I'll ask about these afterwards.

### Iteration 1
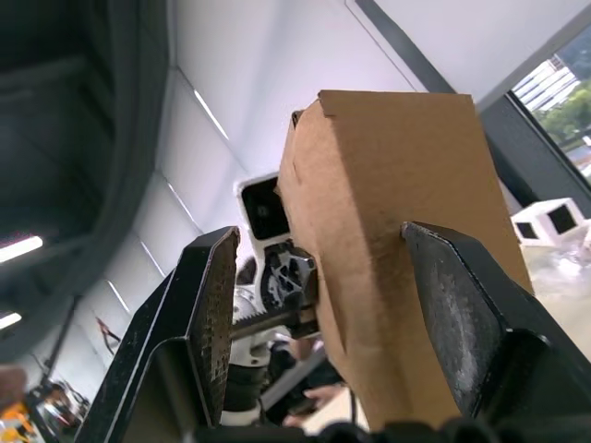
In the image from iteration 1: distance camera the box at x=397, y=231 101 mm.

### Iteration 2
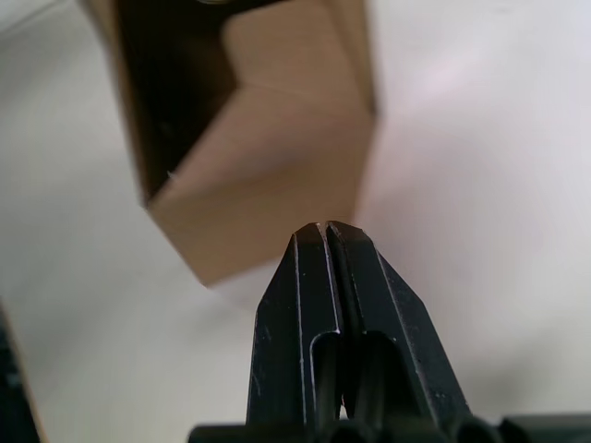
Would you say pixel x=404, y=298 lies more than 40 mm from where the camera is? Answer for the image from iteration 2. Yes.
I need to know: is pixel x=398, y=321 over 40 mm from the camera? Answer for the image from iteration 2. Yes.
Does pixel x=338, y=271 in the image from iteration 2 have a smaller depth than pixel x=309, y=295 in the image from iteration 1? Yes.
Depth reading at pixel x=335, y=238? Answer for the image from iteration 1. 108 mm.
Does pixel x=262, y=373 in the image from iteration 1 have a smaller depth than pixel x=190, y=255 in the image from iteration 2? No.
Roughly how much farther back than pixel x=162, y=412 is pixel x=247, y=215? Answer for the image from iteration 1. 180 mm.
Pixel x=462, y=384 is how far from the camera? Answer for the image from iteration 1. 73 mm.
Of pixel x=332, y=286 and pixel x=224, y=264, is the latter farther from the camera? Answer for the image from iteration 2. Yes.
